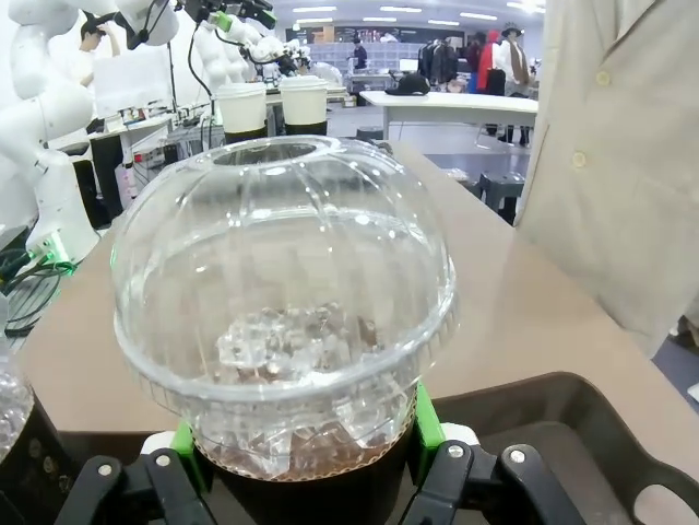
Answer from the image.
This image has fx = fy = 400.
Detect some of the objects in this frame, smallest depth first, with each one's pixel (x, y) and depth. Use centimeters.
- dark brown tray: [595, 457]; 19.5 cm
- white paper cup: [243, 106]; 62.5 cm
- white paper cup: [305, 98]; 74.3 cm
- white table: [436, 106]; 182.1 cm
- black cap: [412, 84]; 202.3 cm
- white table: [131, 136]; 208.5 cm
- black stool: [509, 187]; 220.4 cm
- black stool: [469, 182]; 221.5 cm
- black stool: [372, 131]; 357.1 cm
- red jacket: [486, 57]; 516.0 cm

